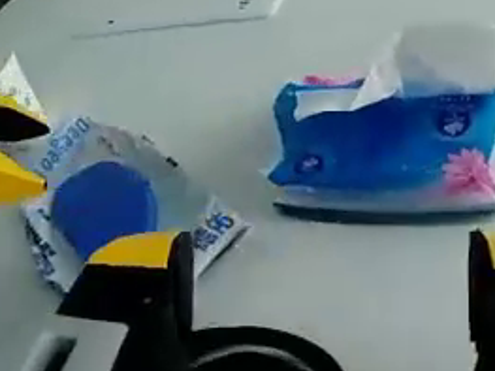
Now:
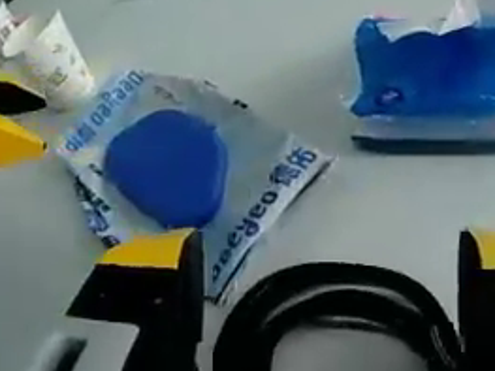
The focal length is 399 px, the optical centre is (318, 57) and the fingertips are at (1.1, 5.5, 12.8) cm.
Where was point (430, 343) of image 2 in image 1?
out of view
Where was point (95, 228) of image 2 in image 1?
[42, 271]
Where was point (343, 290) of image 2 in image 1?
[253, 353]
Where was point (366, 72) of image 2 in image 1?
[287, 139]
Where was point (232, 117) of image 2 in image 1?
[163, 174]
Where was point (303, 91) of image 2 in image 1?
[234, 150]
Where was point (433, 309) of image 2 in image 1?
out of view
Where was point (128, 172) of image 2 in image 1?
[72, 219]
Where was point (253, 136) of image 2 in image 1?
[180, 195]
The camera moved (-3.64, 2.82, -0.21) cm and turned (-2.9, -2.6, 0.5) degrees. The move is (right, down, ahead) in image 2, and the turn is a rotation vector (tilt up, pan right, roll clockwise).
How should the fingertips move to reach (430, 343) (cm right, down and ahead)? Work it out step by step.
Match in image 1: out of view, so can't triangulate
Depth by eye ≈ 14.0 cm
Right of the camera ≈ 5.0 cm
Down from the camera ≈ 12.9 cm
From the fingertips = (right, down, depth) - fingertips = (5.0, 12.9, 14.0) - (1.1, 5.5, 12.8) = (3.9, 7.4, 1.2) cm
Is that point where the fingertips would close? no
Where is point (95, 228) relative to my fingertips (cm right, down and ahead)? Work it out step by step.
Match in image 1: (42, 271)
Lens distortion: too large to triangulate
Depth by eye ≈ 21.9 cm
Right of the camera ≈ -15.1 cm
Down from the camera ≈ 11.5 cm
From the fingertips = (right, down, depth) - fingertips = (-15.1, 11.5, 21.9) - (1.1, 5.5, 12.8) = (-16.2, 6.0, 9.1) cm
Is that point where the fingertips would close? no
